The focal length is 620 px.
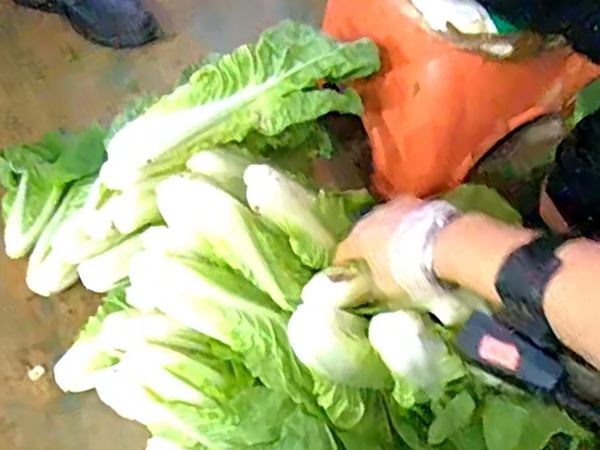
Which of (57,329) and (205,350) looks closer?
(205,350)

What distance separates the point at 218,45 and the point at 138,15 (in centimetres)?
12.6

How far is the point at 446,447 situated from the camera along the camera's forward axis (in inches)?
22.24

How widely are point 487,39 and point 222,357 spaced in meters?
0.372

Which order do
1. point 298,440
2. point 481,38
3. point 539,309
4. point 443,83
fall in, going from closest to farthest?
point 539,309 < point 298,440 < point 481,38 < point 443,83

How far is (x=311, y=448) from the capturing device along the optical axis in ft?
1.686

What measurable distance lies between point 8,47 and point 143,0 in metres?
0.209

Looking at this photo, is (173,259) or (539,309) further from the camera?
(173,259)

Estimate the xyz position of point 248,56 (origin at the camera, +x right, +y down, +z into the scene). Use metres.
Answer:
(-0.047, -0.153, 0.561)

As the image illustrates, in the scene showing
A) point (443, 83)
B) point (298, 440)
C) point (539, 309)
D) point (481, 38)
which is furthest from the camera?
point (443, 83)

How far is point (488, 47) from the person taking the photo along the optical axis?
1.884 feet

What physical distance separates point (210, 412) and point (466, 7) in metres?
0.418

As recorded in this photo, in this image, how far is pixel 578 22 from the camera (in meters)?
0.578

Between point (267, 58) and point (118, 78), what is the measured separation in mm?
399

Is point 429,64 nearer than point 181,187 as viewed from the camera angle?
No

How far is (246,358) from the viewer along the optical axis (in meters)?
0.523

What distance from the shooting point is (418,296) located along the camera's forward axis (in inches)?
18.26

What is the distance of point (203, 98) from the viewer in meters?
0.535

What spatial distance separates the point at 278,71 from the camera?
565 millimetres

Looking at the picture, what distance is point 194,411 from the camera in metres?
0.488

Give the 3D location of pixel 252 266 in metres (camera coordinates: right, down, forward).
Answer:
(-0.040, 0.035, 0.518)

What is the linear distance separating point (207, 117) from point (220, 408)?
24.6cm

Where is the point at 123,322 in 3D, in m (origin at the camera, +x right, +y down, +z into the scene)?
(-0.162, 0.089, 0.563)
